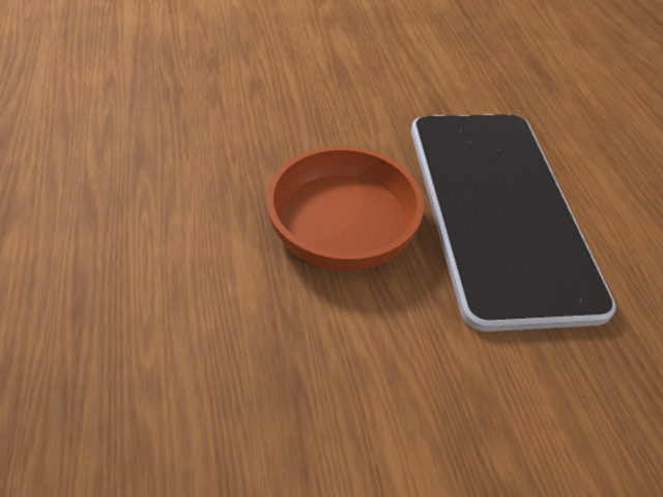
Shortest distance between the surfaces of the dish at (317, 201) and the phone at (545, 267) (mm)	12 millimeters
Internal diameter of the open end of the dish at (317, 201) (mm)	75 millimeters
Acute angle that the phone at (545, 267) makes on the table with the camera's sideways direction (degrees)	85°
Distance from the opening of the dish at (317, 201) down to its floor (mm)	15 millimeters
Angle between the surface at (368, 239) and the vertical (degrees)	90°
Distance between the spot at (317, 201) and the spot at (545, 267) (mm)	125 millimeters
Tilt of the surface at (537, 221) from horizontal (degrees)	0°
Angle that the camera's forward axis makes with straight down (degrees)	40°
